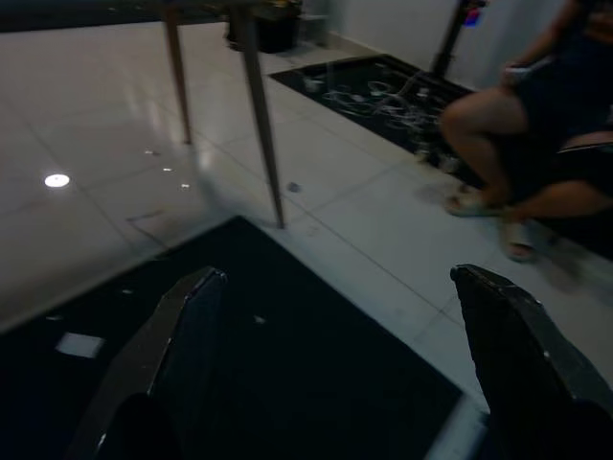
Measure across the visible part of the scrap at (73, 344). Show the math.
Actual span ≈ 9.5 cm
Edges: (58, 342), (100, 348)
Apparent span = √((100 - 58)² + (348 - 342)²) = 42 px
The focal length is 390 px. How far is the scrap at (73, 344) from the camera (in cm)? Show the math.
Distance = focal length × actual span / apparent span = 390 × 9.5 / 42 = 88.2 cm
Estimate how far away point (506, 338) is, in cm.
8.4
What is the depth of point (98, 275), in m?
1.02
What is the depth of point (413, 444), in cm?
83.7
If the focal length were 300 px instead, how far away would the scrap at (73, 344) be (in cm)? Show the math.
Distance = focal length × actual span / apparent span = 300 × 9.5 / 42 = 67.9 cm
